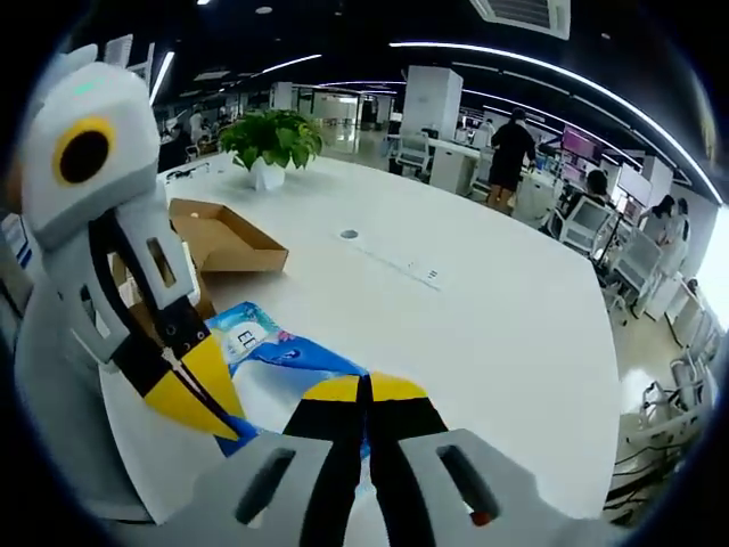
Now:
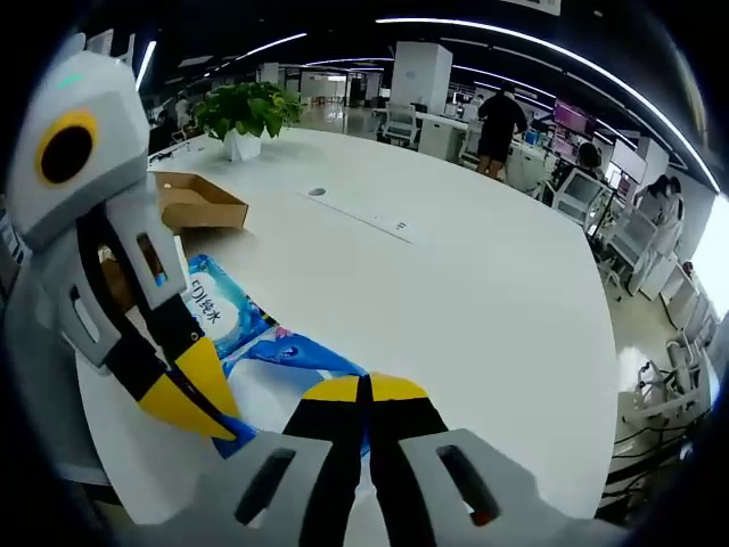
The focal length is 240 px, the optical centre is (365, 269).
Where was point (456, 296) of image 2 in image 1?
[483, 344]
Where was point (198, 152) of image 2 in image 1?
[218, 174]
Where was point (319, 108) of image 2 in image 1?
[330, 130]
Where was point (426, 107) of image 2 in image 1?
[437, 133]
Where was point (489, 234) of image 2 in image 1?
[508, 279]
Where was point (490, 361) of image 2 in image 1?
[511, 400]
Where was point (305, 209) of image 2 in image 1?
[339, 251]
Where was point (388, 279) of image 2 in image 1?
[426, 329]
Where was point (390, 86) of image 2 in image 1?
[402, 110]
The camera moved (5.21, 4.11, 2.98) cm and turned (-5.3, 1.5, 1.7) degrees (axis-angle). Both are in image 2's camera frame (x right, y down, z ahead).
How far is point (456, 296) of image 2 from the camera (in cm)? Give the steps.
Match in image 1: (483, 344)
Lens distortion: too large to triangulate
Depth ~ 30.7 cm
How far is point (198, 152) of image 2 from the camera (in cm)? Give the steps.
Match in image 1: (218, 174)
Lens distortion: too large to triangulate
Depth ~ 88.0 cm
